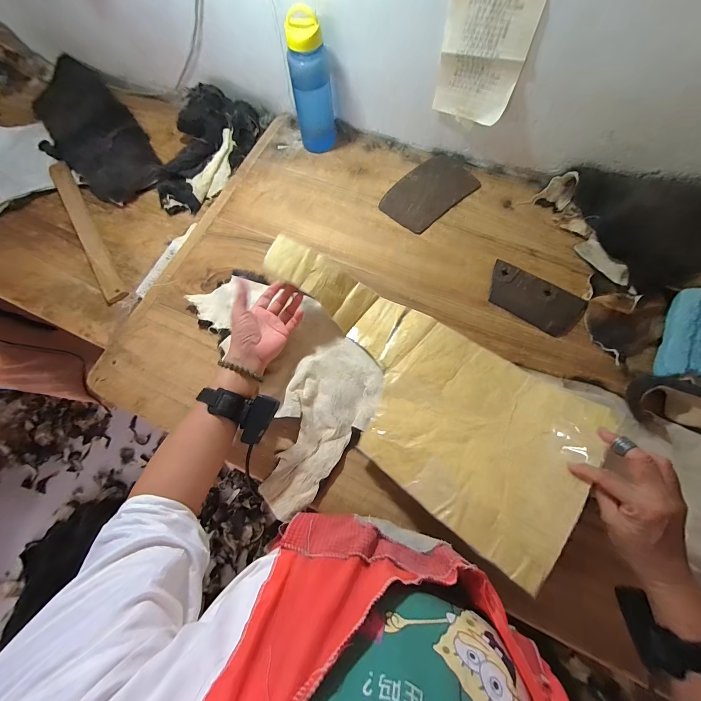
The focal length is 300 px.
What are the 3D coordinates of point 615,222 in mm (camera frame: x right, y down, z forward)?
(481, -233, 544)

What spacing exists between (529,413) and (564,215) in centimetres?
44.0

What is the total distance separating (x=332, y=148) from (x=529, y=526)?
82.6cm

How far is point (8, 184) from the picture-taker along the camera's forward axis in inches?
31.90

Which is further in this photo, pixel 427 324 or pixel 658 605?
pixel 427 324

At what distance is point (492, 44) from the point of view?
19.12 inches

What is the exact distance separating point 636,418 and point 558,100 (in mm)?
552

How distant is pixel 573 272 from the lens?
1.904ft

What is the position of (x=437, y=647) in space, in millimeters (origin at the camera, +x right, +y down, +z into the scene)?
(66, 226, 228)

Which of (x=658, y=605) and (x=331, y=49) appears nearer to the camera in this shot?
(x=658, y=605)

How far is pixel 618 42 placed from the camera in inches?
17.25

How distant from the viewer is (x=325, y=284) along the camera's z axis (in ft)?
1.693

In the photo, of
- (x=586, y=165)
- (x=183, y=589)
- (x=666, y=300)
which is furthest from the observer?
(x=586, y=165)

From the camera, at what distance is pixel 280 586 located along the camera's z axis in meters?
0.234

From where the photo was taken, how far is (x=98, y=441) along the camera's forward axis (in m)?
1.523

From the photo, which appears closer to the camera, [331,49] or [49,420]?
[331,49]

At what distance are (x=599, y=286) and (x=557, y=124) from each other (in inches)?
12.17

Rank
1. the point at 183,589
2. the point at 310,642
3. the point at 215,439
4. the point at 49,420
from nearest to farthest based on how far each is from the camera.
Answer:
the point at 310,642, the point at 183,589, the point at 215,439, the point at 49,420

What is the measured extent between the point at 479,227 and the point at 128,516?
73.1 cm

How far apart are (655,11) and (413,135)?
389 millimetres

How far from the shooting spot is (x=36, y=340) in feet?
2.933

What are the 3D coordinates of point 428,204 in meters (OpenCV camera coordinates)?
(0.169, -0.315, 0.644)

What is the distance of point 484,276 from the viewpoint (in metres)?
0.581
